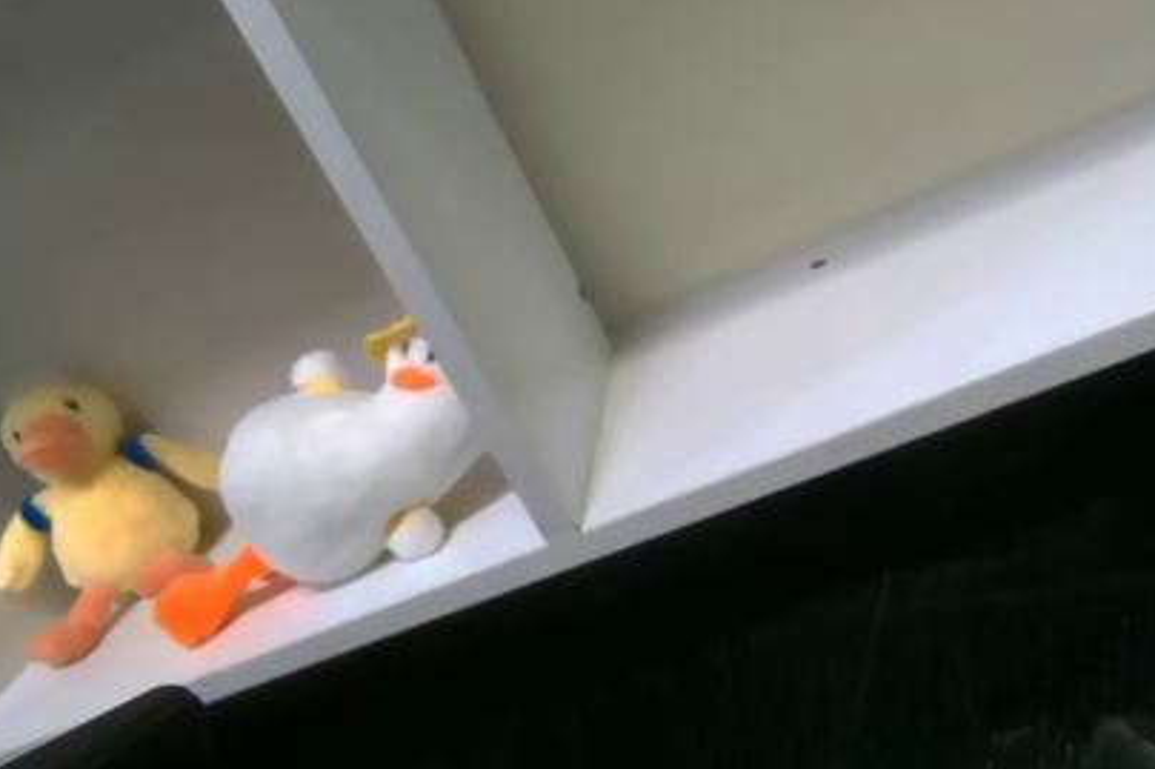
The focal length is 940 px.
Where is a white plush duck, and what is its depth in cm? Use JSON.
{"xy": [341, 461], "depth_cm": 34.6}
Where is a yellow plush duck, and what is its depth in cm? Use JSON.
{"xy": [112, 516], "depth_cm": 44.3}
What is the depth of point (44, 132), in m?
0.422
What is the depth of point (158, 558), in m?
0.450
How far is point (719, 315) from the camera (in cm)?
45.0
